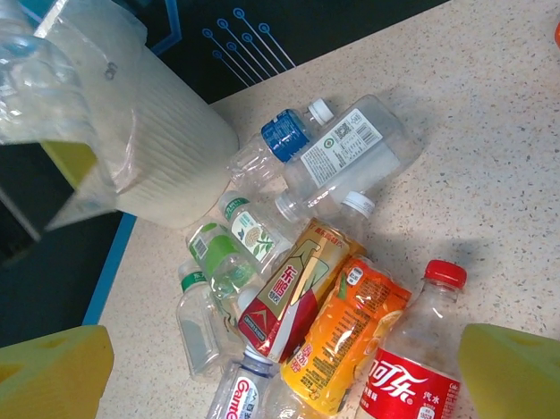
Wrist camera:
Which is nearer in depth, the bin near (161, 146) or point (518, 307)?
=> point (518, 307)
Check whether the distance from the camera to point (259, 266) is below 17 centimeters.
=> no
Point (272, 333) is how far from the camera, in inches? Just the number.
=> 12.6
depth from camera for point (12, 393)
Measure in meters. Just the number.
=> 0.060
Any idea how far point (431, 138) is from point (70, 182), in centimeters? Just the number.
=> 34.0
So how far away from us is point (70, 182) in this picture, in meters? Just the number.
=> 0.212
